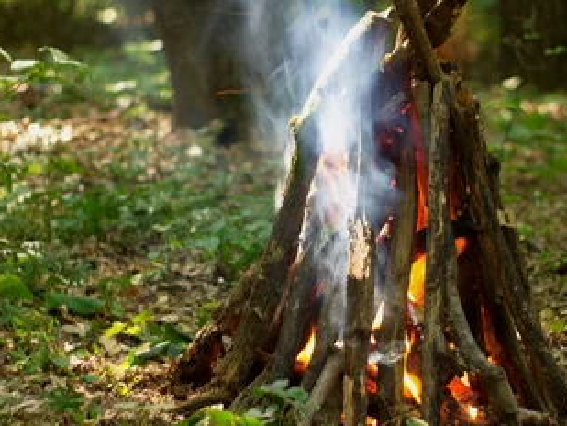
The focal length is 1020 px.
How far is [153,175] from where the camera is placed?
7277 millimetres

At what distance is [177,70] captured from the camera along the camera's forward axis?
8.15 m

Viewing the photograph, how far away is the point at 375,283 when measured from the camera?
13.1 ft

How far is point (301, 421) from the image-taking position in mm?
3764

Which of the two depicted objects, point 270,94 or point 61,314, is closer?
point 61,314

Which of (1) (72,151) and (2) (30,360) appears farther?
(1) (72,151)

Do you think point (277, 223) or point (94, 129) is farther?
point (94, 129)

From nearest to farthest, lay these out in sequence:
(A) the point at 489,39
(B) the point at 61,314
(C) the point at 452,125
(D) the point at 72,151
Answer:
1. (C) the point at 452,125
2. (B) the point at 61,314
3. (D) the point at 72,151
4. (A) the point at 489,39

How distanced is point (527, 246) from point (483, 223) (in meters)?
2.18

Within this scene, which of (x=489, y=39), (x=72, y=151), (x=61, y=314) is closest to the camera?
(x=61, y=314)

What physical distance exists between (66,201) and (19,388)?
2.30 meters

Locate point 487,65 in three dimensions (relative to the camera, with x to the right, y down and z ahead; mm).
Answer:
(2400, -1741, 11823)

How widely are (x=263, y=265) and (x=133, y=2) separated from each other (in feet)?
28.5

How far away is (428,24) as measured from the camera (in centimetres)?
417

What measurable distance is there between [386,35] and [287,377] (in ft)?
4.81

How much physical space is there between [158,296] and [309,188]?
151 centimetres

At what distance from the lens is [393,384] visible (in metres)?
3.87

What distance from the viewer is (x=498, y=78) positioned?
10.4 meters

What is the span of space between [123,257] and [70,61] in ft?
4.92

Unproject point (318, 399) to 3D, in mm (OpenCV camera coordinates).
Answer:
(133, 696, 3860)

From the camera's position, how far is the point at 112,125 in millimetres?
8722

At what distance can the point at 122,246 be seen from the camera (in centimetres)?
609

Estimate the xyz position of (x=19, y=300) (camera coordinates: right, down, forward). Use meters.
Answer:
(-1.25, 0.41, 5.00)
